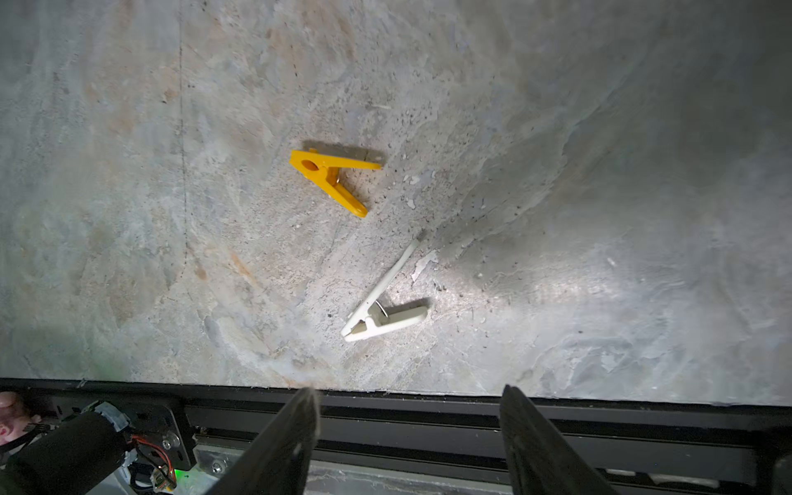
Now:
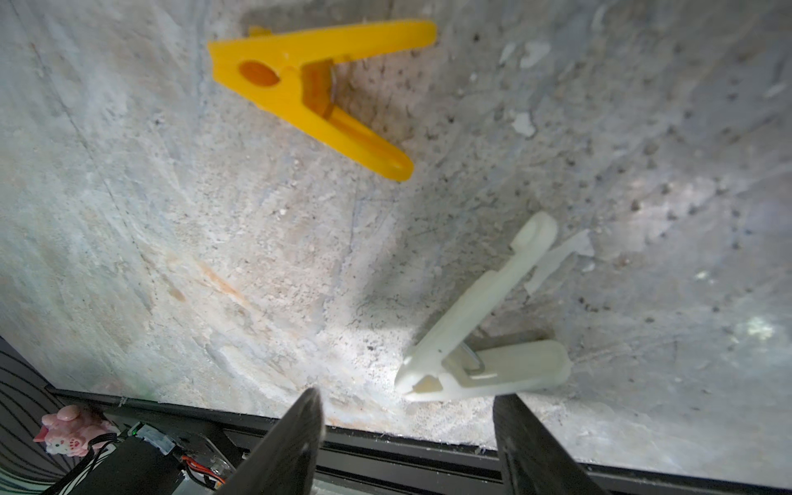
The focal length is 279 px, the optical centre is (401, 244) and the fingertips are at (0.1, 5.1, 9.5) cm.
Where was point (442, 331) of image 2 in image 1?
[370, 295]
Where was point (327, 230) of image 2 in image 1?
[320, 239]
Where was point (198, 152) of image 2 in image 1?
[259, 188]
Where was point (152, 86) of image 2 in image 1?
[246, 154]
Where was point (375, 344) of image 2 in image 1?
[333, 312]
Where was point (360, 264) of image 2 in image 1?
[334, 259]
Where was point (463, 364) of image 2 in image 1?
[379, 318]
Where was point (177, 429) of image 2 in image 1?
[136, 407]
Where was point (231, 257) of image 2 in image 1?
[255, 249]
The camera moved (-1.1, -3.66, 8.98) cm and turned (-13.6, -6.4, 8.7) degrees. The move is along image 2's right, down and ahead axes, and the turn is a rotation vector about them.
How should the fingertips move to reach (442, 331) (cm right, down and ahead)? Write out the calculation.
Same point in image 1: (370, 295)
Lens distortion: small
Corrected for the turn = (370, 295) rotated by (13.6, 6.4, -8.7) degrees = (404, 230)
Shift in y = 230 - 331 = -101 px
Pixels from centre = 230 - 244 = -14 px
Depth = (focal length × move down - pixels from centre × move ahead) / shift = (279 × (-3.66) - (-14) × 8.98) / (-101) = (-1021.14 - (-125.72)) / (-101) = -895.42 / (-101) = 8.9 cm
Right of the camera ≈ 1.3 cm
Down from the camera ≈ 2.6 cm
Offset = (right, down, depth) - fingertips = (1.3, 2.6, 8.9) - (0.1, 5.1, 9.5) = (1.2, -2.5, -0.6) cm
Between the fingers? no
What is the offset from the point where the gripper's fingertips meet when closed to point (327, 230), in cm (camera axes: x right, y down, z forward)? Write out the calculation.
Same point in image 1: (320, 239)
Lens distortion: small
Corrected for the turn = (320, 239) rotated by (13.6, 6.4, -8.7) degrees = (346, 183)
Shift in y = 183 - 230 = -47 px
Pixels from centre = 183 - 244 = -61 px
Depth = (focal length × move down - pixels from centre × move ahead) / shift = (279 × (-3.66) - (-61) × 8.98) / (-47) = (-1021.14 - (-547.78)) / (-47) = -473.36 / (-47) = 10.1 cm
Right of the camera = (x - centre x) × depth / focal length = (327 - 401) × 10.1 / 279 = -2.7 cm
Down from the camera = (y - centre y) × depth / focal length = (230 - 244) × 10.1 / 279 = -0.5 cm
Offset = (right, down, depth) - fingertips = (-2.7, -0.5, 10.1) - (0.1, 5.1, 9.5) = (-2.8, -5.6, 0.6) cm
Between the fingers? no
